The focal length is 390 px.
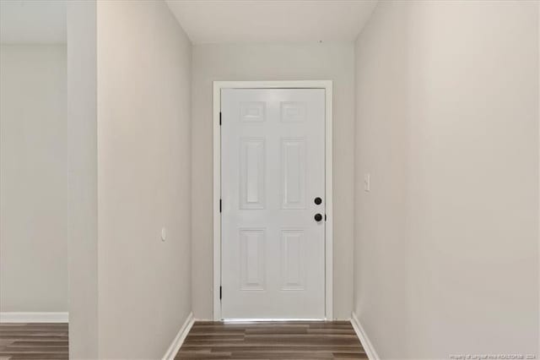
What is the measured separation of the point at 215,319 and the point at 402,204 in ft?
6.94

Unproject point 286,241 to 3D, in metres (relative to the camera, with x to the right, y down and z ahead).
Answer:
(0.15, 0.54, 3.43)

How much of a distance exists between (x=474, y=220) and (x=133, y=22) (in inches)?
72.9

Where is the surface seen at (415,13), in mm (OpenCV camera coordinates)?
(698, -795, 1859)

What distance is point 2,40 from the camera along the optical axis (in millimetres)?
3305

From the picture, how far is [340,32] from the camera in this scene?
315 centimetres

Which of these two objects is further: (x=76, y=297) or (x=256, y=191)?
(x=256, y=191)

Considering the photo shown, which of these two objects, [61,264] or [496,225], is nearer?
[496,225]

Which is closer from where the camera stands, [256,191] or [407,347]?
[407,347]

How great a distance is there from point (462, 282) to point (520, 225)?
1.34 feet

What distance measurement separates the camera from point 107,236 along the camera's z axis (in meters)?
1.74

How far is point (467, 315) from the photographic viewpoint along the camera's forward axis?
138cm

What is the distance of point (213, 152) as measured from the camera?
11.1 ft

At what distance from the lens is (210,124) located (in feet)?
11.2

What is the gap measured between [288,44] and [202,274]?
2152mm

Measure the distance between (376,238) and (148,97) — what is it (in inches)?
68.1

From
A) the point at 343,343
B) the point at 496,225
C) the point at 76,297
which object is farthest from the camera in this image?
the point at 343,343

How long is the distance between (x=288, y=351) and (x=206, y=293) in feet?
3.17

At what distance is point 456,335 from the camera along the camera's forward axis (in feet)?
4.79

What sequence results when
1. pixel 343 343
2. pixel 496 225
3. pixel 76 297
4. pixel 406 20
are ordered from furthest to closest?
pixel 343 343 > pixel 406 20 > pixel 76 297 > pixel 496 225

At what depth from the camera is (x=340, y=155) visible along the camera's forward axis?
11.1ft

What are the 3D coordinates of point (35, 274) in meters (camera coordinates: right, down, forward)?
(-2.07, 0.83, 3.43)

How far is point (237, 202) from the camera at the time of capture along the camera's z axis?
3422mm
